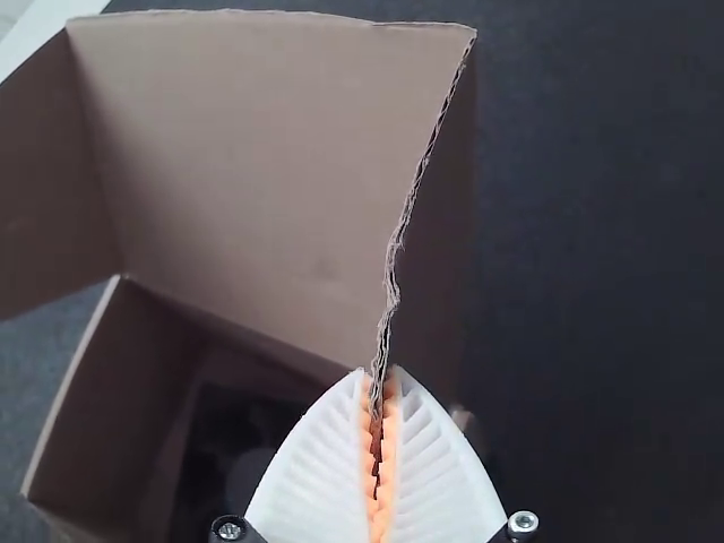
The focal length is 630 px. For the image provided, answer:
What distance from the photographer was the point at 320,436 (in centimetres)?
12.7

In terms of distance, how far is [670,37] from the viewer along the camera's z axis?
370 mm

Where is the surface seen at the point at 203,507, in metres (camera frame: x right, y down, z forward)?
(-0.091, 0.121, 0.307)

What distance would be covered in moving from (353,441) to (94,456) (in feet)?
0.708

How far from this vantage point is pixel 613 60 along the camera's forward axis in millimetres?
371

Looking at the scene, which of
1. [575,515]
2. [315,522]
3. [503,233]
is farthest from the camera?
[503,233]

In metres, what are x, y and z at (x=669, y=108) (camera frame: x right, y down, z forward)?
(0.193, -0.114, 0.344)

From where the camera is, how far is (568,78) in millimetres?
373

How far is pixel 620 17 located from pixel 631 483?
0.328 m

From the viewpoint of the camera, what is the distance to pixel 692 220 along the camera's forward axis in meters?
0.308

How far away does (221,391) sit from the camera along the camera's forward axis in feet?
1.094

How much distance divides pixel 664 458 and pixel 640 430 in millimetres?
20

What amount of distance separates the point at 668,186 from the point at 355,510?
29.3cm

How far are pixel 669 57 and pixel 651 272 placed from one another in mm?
176

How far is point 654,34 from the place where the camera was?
0.375 meters

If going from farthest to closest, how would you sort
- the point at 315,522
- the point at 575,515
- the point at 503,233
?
the point at 503,233, the point at 575,515, the point at 315,522

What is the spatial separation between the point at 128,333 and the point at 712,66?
41.1cm

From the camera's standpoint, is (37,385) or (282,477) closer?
(282,477)

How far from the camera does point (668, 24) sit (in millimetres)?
376

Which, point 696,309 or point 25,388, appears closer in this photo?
point 696,309

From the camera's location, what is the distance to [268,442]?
1.028 ft

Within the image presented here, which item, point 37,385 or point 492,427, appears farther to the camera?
point 37,385

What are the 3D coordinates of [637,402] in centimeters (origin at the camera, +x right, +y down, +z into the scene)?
(13.1, 5.8, 27.6)
